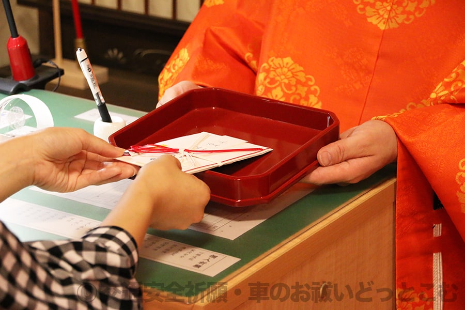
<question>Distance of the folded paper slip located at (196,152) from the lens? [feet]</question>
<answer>3.7</answer>
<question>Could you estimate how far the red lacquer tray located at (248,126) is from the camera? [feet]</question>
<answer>4.1</answer>
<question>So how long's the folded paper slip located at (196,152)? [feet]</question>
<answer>0.6</answer>
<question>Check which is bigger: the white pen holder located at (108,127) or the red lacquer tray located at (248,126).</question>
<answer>red lacquer tray</answer>
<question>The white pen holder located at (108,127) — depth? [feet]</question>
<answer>4.1</answer>
